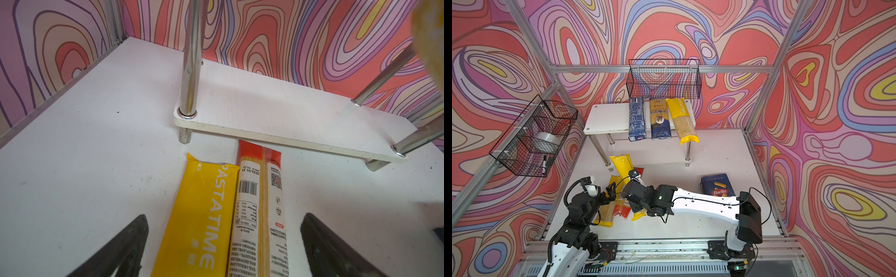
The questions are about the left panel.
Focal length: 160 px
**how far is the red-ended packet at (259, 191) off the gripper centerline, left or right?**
For the red-ended packet at (259, 191): 0.057 meters to the right.

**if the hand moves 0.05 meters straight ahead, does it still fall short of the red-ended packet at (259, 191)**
Yep.

